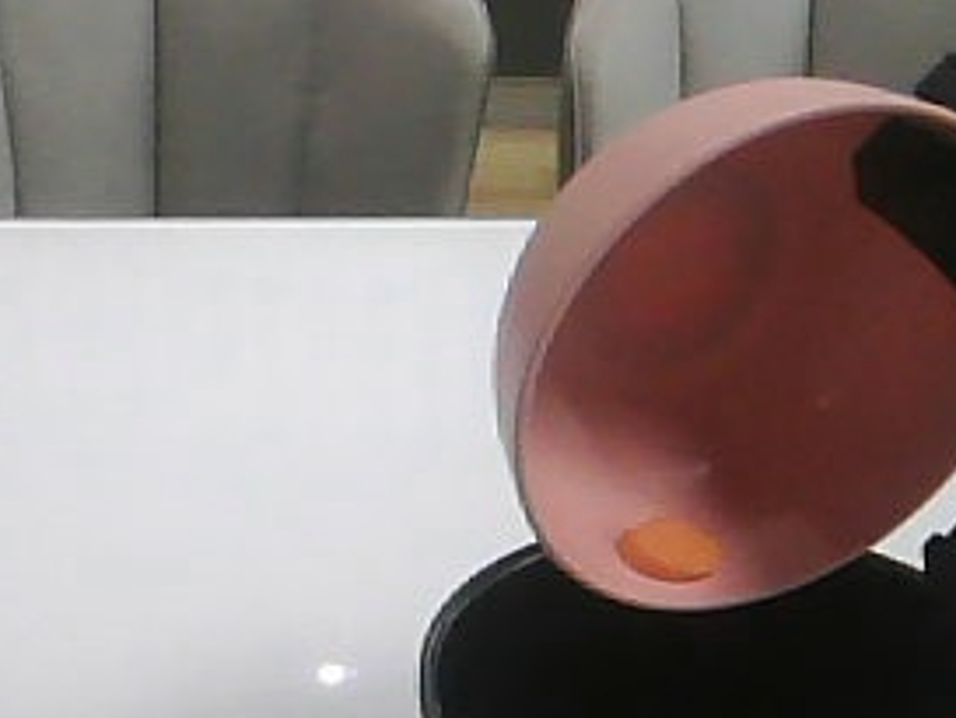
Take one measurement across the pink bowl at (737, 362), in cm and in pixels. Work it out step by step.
Real size ≈ 12.5 cm
Opposite edges: (749, 602), (757, 83)
Size in pixels = √((757 - 749)² + (602 - 83)²) = 519 px
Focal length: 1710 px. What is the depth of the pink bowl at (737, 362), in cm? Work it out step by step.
Depth = focal length × real size / size in pixels = 1710 × 12.5 / 519 = 41.2 cm
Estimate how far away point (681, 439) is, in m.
0.432
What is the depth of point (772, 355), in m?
0.430
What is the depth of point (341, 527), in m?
0.654
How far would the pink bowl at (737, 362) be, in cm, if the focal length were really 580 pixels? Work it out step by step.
Depth = focal length × real size / size in pixels = 580 × 12.5 / 519 = 14.0 cm
